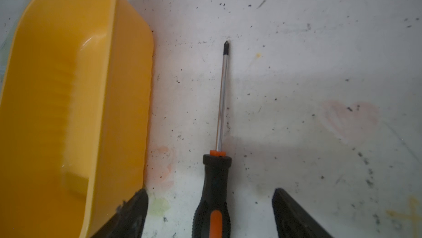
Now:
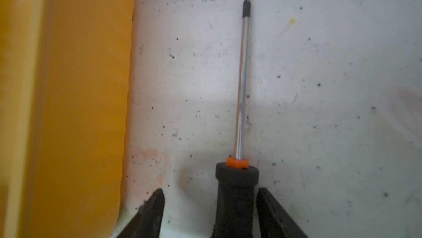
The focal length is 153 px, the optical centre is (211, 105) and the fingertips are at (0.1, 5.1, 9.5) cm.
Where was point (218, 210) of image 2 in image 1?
[203, 187]
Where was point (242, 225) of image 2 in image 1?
[219, 193]
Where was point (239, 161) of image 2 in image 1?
[218, 152]
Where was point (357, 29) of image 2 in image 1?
[302, 59]
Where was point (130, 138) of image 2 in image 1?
[150, 139]
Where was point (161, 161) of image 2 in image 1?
[170, 154]
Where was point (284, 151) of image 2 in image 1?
[252, 146]
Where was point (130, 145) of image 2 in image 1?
[150, 144]
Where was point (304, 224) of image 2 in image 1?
[266, 199]
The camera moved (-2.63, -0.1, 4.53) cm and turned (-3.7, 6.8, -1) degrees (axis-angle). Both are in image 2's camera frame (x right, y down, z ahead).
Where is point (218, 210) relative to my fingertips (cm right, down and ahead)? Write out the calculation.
Same point in image 1: (203, 187)
Lens distortion: small
Without the rotation = (203, 187) rotated by (3.7, -6.8, 1) degrees = (184, 175)
Parallax in y = 175 - 210 = -35 px
Pixels from centre = 175 - 105 = 70 px
Depth = (focal length · move down - pixels from centre · move ahead) / parallax = (153 · (-0.1) - 70 · 4.53) / (-35) = (-15.3 - 317.1) / (-35) = -332.4 / (-35) = 9.5 cm
Right of the camera ≈ 0.4 cm
Down from the camera ≈ 6.1 cm
Offset = (right, down, depth) - fingertips = (0.4, 6.1, 9.5) - (0.1, 5.1, 9.5) = (0.3, 1.0, 0.0) cm
Between the fingers? yes
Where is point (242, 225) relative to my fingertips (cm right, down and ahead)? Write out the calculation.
Same point in image 1: (219, 193)
Lens distortion: small
Without the rotation = (219, 193) rotated by (3.7, -6.8, 1) degrees = (199, 180)
Parallax in y = 180 - 225 = -45 px
Pixels from centre = 180 - 105 = 75 px
Depth = (focal length · move down - pixels from centre · move ahead) / parallax = (153 · (-0.1) - 75 · 4.53) / (-45) = (-15.3 - 339.75) / (-45) = -355.05 / (-45) = 7.9 cm
Right of the camera ≈ 1.6 cm
Down from the camera ≈ 5.7 cm
Offset = (right, down, depth) - fingertips = (1.6, 5.7, 7.9) - (0.1, 5.1, 9.5) = (1.5, 0.6, -1.6) cm
Between the fingers? yes
